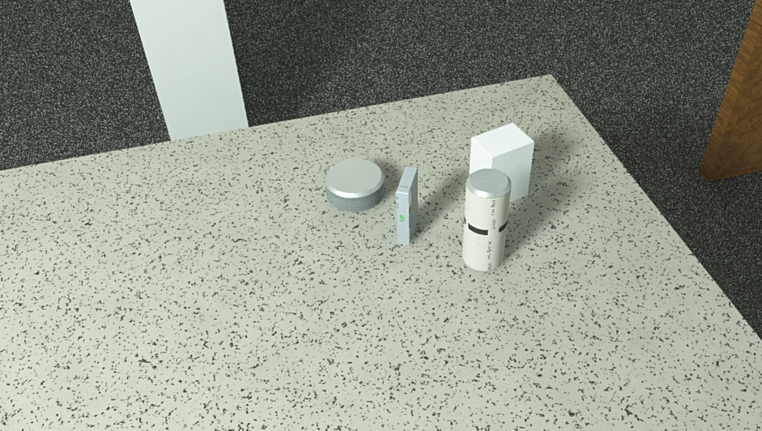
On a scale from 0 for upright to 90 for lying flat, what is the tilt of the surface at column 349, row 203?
roughly 0°
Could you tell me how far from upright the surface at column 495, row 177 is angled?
roughly 90°
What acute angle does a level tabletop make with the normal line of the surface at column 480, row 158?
roughly 0°
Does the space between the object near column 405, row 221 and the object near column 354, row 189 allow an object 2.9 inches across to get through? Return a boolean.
false
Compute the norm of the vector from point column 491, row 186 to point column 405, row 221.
roughly 5.5 inches
